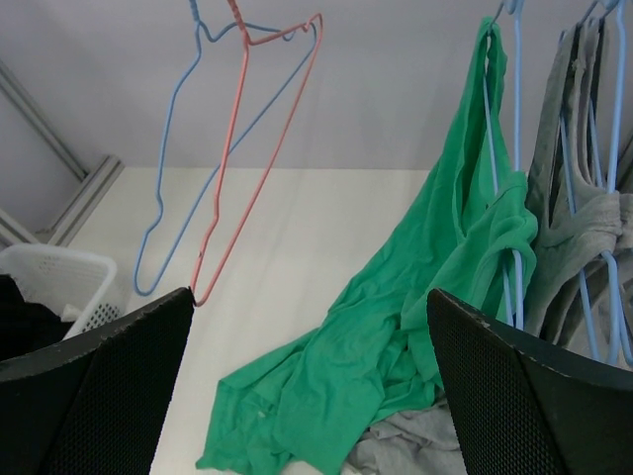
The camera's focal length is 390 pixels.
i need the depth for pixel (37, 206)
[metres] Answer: I'd say 0.905 m.
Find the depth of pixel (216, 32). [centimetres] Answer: Depth: 64.1 cm.
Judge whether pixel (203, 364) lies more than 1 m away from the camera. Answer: no
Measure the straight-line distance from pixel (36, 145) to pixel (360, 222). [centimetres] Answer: My estimate is 77.8 cm.
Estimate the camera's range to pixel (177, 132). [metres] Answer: Roughly 0.841 m from the viewpoint.
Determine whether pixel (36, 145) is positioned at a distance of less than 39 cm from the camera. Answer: no
